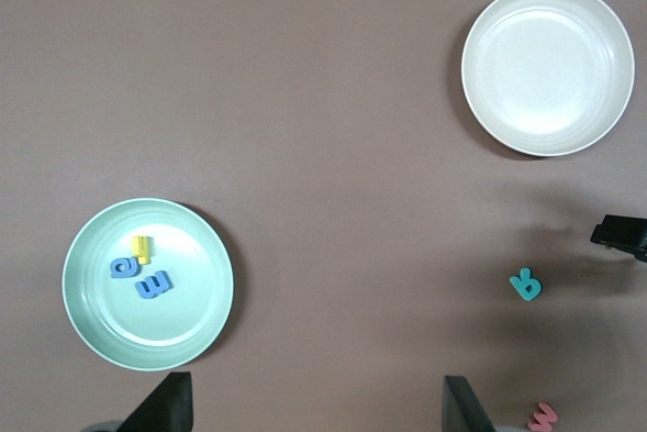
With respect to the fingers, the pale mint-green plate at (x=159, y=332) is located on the left.
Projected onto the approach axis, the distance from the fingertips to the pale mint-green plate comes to 0.335 m.
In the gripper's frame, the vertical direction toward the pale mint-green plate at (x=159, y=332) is down.
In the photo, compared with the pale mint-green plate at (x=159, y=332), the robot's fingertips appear lower.
